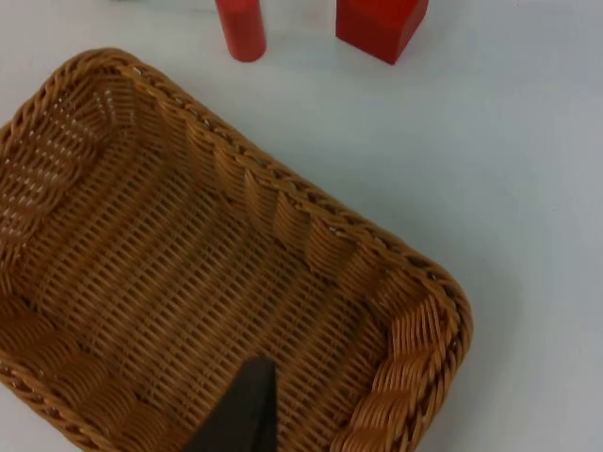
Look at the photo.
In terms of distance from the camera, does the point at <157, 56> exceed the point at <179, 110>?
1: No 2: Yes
2
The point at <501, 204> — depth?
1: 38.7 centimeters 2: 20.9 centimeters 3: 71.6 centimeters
1
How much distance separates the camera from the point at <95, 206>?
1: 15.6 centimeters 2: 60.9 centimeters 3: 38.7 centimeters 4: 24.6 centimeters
3
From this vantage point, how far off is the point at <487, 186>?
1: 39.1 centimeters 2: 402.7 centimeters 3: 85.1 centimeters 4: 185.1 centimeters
1
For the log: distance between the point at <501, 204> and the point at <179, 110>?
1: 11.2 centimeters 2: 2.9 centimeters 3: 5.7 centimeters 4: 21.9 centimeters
4
